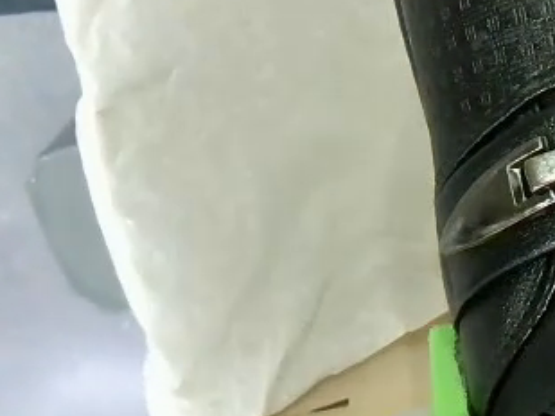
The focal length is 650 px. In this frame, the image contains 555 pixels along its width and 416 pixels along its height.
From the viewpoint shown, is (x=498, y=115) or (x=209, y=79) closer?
(x=498, y=115)

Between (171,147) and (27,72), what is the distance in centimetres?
120.2

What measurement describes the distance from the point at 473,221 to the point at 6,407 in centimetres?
186.6

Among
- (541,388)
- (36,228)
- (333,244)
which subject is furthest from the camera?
(36,228)

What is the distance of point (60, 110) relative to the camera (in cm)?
129.0

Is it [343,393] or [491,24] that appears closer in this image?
[491,24]

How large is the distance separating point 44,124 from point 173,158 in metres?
1.211

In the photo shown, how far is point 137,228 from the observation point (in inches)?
7.67

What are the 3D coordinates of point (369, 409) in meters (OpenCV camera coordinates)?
(0.035, 0.081, 0.251)

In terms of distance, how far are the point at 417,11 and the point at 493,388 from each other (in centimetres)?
7.3

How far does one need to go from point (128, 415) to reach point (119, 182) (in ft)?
5.106

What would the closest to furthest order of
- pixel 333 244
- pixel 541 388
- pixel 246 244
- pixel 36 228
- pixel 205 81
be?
pixel 541 388, pixel 205 81, pixel 246 244, pixel 333 244, pixel 36 228

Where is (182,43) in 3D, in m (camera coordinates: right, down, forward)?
(-0.030, -0.050, 0.193)

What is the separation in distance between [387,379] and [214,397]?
3.13 inches

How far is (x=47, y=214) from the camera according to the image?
0.924 m

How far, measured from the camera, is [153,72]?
189mm

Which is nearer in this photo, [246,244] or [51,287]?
[246,244]

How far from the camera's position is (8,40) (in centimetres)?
124.8

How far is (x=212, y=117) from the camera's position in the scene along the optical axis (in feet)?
0.680

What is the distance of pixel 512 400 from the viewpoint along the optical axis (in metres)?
0.100

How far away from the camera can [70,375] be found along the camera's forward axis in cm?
158.4

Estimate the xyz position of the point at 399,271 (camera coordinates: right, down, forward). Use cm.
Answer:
(5.3, 2.8, 28.0)

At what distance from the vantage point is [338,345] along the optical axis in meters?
0.261
